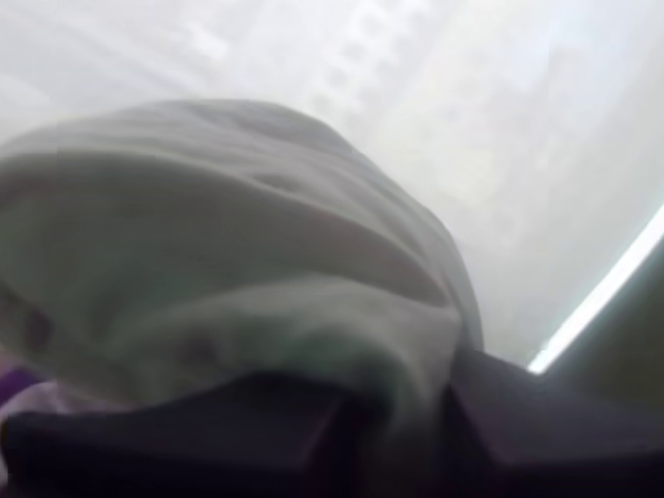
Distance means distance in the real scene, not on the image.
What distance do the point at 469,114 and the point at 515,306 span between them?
0.246m

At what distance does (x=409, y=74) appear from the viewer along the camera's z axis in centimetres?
50.0

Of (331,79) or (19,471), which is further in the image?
(331,79)

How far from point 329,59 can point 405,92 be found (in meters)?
0.083

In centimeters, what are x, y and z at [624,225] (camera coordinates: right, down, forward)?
(34.2, -2.4, 55.3)

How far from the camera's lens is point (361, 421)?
73 mm

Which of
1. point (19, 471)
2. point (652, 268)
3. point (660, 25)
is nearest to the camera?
point (19, 471)

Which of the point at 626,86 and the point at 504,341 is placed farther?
the point at 504,341

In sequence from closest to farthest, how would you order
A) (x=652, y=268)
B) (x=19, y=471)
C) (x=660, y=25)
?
(x=19, y=471), (x=660, y=25), (x=652, y=268)

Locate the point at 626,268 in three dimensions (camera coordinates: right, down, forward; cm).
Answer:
(36.0, 2.9, 57.9)

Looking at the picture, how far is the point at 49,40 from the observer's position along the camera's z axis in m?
0.497

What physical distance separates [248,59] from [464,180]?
0.260 metres

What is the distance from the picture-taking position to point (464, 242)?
57.8cm

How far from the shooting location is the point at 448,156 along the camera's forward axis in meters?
0.534

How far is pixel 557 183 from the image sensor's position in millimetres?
538

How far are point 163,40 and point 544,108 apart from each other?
0.404m

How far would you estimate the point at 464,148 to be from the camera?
0.529m

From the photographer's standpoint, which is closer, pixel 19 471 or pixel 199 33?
pixel 19 471

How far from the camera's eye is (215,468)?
40 mm

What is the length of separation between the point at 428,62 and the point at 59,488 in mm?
510

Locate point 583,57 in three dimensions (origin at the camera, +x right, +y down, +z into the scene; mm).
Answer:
(255, -196, 473)

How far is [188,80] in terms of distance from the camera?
517 mm

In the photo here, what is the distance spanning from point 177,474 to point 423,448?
4.2 cm
